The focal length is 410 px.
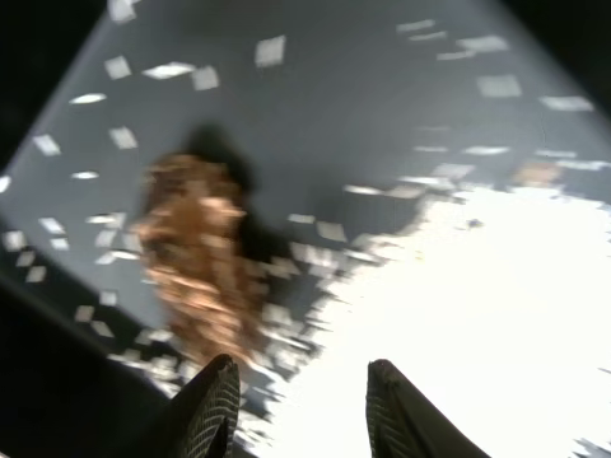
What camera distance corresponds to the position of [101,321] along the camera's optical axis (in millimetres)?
145

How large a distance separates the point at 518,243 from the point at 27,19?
14.7 cm

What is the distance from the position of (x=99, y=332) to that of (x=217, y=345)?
55mm

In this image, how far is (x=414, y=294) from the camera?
0.447ft

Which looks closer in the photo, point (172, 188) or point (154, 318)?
point (172, 188)

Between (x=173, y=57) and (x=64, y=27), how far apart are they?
0.091 feet

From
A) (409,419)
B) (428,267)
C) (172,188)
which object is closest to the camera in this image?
(409,419)

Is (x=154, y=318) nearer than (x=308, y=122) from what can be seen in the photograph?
No

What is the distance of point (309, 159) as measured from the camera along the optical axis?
125 mm

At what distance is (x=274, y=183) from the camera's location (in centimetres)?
12.7

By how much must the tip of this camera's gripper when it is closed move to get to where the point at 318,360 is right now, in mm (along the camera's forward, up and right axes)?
(51, -12, 6)

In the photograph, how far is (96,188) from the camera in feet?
0.425

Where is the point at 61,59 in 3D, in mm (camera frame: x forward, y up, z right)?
(113, 47, -67)

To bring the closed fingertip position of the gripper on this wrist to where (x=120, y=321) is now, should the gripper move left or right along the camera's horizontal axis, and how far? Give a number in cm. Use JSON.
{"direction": "left", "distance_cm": 6.4}

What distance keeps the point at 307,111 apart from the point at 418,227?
1.94 inches

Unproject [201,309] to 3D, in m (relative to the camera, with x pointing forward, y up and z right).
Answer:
(0.115, -0.023, -0.029)

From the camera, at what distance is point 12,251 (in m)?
0.137

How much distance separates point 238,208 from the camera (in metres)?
0.128

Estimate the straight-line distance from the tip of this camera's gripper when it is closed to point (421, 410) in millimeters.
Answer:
34

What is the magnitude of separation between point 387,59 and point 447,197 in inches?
1.76

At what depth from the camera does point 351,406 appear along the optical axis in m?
0.151

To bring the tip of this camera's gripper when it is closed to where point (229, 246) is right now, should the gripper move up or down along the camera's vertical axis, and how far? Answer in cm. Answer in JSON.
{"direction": "up", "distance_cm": 2.9}

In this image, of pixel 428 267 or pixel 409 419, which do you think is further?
pixel 428 267

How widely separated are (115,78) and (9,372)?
96 millimetres

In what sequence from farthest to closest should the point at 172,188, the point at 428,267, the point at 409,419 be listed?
the point at 428,267 > the point at 172,188 > the point at 409,419

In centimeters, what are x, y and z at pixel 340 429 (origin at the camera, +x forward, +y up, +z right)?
(15.5, -7.5, 1.3)

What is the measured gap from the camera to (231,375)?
0.087m
